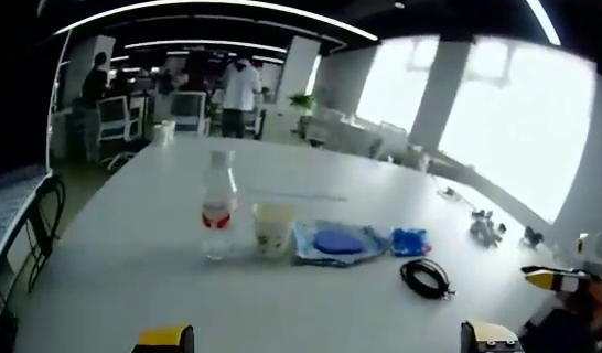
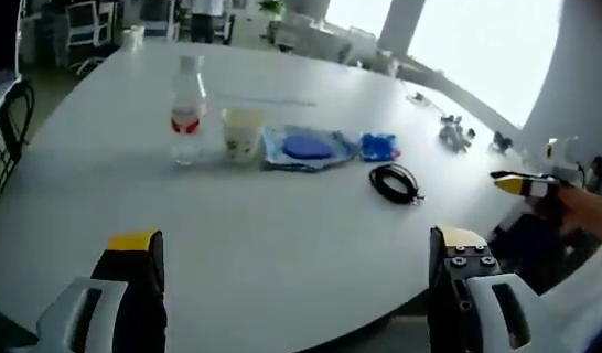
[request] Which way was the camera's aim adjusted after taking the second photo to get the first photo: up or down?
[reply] up
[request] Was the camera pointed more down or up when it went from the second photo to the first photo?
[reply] up
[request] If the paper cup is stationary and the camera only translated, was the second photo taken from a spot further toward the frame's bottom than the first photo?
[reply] yes
